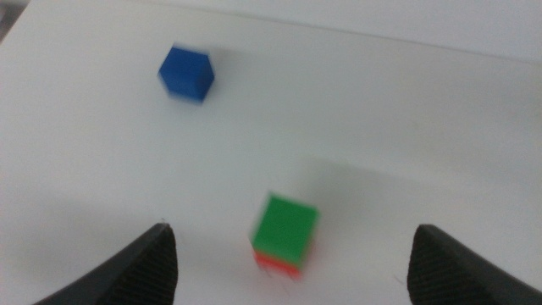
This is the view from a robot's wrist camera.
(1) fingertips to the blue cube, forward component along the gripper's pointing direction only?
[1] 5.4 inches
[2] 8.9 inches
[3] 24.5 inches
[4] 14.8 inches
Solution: 4
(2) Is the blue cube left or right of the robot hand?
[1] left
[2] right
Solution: 1
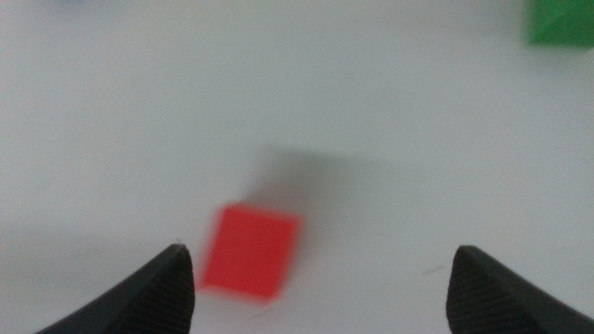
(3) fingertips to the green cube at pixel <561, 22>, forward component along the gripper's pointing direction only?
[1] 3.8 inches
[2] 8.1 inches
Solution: 2
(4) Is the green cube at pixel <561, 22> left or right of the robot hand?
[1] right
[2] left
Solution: 1
